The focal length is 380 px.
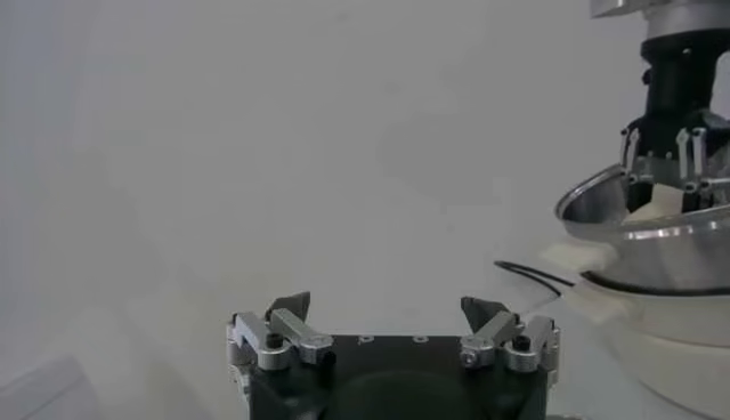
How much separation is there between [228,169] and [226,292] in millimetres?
215

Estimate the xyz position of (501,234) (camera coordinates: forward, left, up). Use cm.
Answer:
(68.6, -24.6, -4.2)

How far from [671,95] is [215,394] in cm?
77.2

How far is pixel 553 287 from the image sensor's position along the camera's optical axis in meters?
0.708

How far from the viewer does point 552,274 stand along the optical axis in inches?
27.65

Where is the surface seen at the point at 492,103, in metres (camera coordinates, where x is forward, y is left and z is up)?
(0.666, -0.223, 0.192)

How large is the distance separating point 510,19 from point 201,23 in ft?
1.761

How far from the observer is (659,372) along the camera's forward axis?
387 mm

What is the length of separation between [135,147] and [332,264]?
1.277 ft

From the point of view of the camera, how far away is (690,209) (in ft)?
1.100

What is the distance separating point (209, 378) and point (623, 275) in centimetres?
65.3

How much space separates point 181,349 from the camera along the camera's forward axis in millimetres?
657

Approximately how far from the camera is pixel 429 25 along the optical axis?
0.653 meters

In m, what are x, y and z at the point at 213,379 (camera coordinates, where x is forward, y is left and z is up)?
(0.664, 0.272, -0.298)

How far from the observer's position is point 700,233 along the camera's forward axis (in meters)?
0.303

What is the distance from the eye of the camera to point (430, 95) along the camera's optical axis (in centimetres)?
65.9

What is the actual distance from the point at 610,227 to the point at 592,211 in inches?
6.43

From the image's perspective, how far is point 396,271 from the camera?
0.676 metres

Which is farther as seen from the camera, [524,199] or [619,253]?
[524,199]
